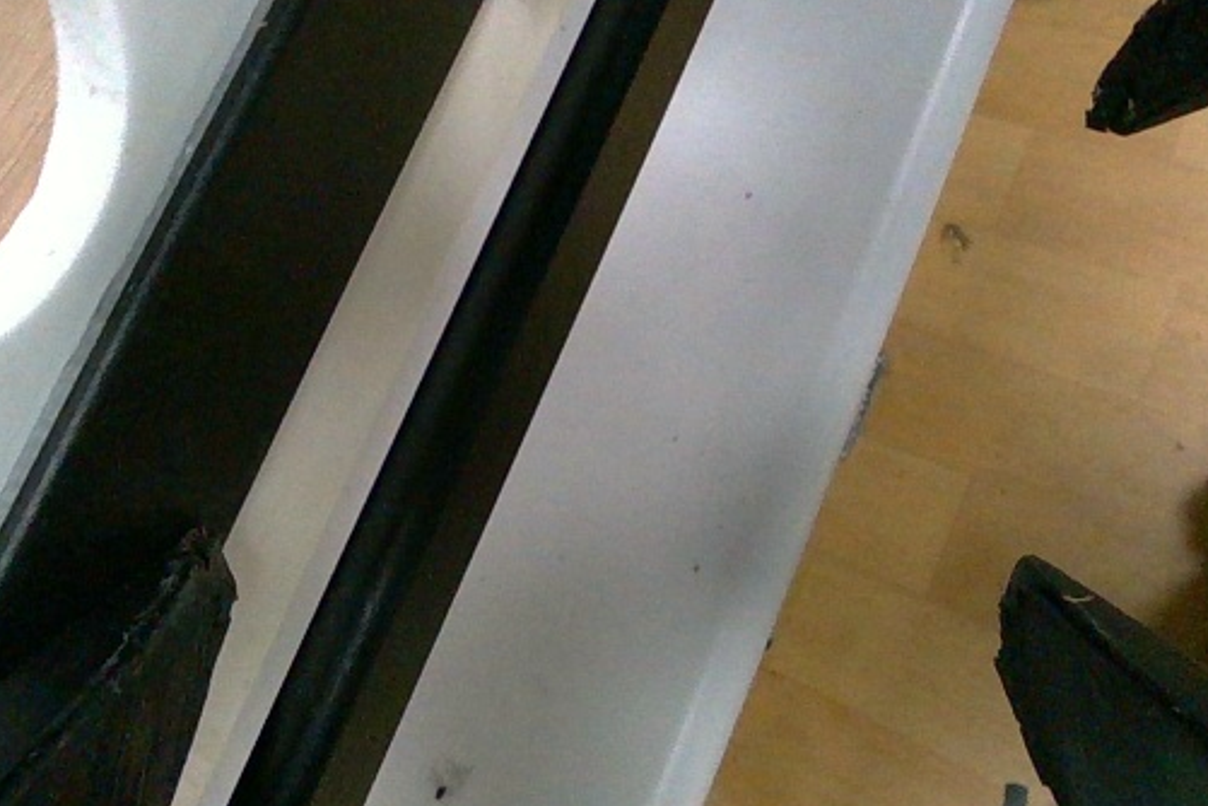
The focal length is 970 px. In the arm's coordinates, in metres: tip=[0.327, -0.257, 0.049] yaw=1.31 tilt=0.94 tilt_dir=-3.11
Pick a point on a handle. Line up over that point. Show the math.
Handle: pixel (466, 406)
Where the gripper would land: (759, 642)
Offset right in the image ~ -0.011 m
Offset up in the image ~ 0.013 m
Image right, in the arm's axes = (cos(yaw), sin(yaw)) = (cos(1.31), sin(1.31)) = (0.258, 0.966)
Image up, in the arm's axes = (-sin(yaw), cos(yaw)) = (-0.966, 0.258)
Move = offset right * image right + offset up * image up = -0.011 * (0.258, 0.966) + 0.013 * (-0.966, 0.258) = (-0.015, -0.007) m
New position = tip + move = (0.327, -0.257) + (-0.015, -0.007) = (0.312, -0.264) m
Length of the move = sqrt((-0.015)**2 + (-0.007)**2) = 0.017 m
Lined up before the move (within 0.02 m)? 0.017 < 0.02, so yes
